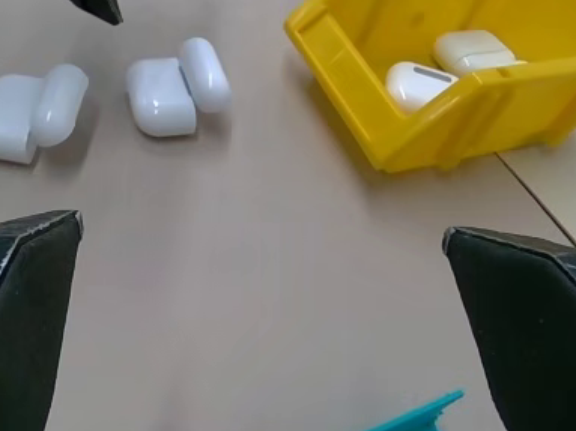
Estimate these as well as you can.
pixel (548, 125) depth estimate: 35 cm
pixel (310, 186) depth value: 30 cm
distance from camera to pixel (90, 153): 28 cm
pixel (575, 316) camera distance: 7 cm
